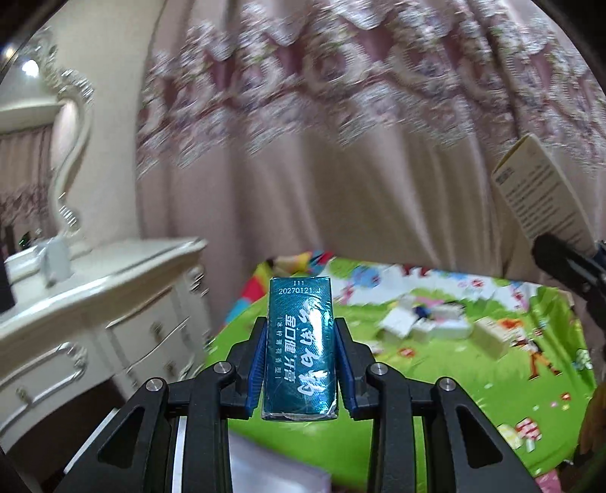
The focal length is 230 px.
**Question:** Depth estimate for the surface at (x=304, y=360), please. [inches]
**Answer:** 3.6 in

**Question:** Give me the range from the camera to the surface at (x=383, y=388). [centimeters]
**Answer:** 6.6 cm

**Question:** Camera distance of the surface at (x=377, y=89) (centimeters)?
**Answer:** 50.4 cm

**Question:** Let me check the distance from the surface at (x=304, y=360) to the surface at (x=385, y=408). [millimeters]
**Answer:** 42 mm

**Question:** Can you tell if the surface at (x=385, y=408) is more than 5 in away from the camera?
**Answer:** no

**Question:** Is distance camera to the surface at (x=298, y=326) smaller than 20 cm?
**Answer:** yes

